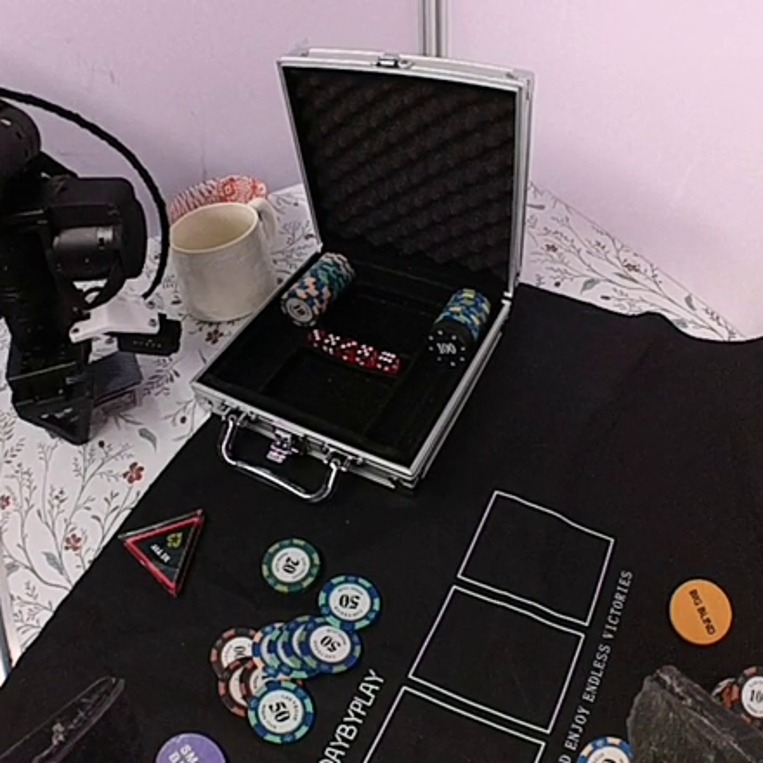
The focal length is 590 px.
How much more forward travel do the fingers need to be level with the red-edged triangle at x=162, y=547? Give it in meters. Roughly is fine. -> 0.26 m along the approach axis.
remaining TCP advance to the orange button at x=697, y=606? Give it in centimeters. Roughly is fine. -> About 20 cm.
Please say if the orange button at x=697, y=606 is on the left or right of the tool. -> For the orange button at x=697, y=606, it's right.
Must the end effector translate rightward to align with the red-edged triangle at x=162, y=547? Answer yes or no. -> No
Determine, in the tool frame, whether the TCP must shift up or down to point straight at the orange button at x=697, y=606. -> You'd move down.
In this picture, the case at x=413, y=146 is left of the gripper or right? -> The answer is right.
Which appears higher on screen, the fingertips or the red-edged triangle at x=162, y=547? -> The red-edged triangle at x=162, y=547 is higher in the image.
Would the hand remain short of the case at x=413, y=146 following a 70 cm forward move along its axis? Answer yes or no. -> No
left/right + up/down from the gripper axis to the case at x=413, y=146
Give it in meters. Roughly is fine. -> It's 0.03 m right and 0.09 m up.
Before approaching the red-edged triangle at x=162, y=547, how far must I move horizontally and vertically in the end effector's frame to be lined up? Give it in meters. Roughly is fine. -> It's 0.16 m left and 0.17 m down.
